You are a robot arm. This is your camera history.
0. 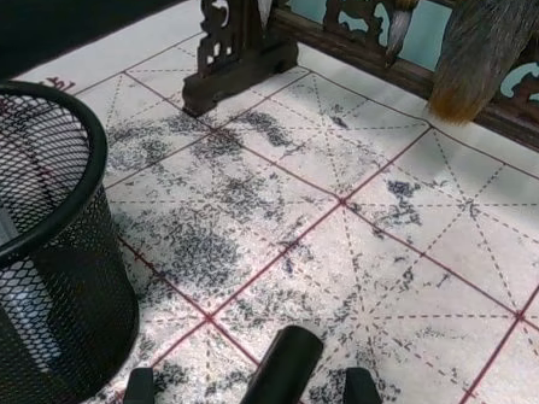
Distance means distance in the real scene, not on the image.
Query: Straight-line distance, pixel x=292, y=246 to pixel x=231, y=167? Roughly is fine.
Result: Approx. 69 mm
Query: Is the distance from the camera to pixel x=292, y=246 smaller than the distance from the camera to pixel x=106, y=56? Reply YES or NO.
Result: YES
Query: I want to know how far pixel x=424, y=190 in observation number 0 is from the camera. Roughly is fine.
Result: Approx. 281 mm
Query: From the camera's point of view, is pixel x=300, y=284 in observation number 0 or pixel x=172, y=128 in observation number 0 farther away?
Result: Pixel x=172, y=128 in observation number 0
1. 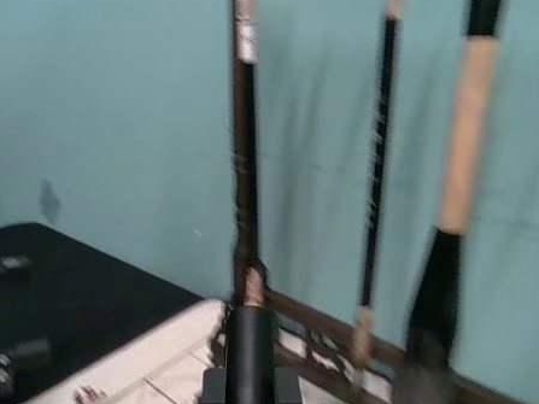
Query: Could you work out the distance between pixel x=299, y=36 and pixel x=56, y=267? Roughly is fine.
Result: Approx. 444 mm
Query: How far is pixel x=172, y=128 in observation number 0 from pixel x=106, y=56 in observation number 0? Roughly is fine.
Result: Approx. 111 mm
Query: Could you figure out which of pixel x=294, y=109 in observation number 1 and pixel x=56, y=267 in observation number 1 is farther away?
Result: Pixel x=56, y=267 in observation number 1
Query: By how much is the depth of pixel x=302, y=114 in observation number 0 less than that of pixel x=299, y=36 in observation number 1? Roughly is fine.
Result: 69 mm
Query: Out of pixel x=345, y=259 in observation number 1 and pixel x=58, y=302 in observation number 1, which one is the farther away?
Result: Pixel x=58, y=302 in observation number 1
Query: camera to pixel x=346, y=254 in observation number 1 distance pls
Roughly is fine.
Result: Approx. 429 mm
